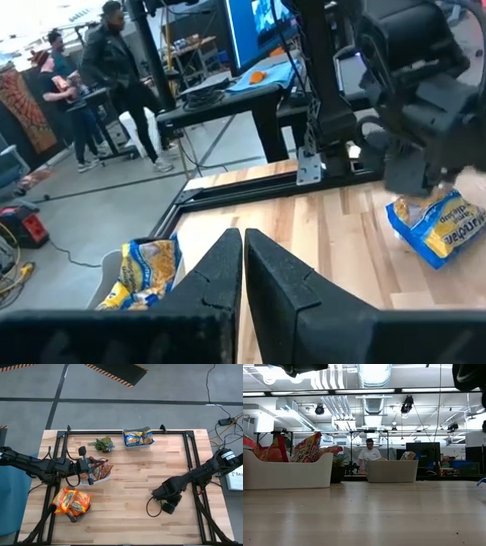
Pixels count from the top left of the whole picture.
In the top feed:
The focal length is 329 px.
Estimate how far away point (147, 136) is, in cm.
372.9
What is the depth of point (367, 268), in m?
0.457
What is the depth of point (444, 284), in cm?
39.4
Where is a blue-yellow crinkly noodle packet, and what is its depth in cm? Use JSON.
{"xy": [441, 224], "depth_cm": 41.1}
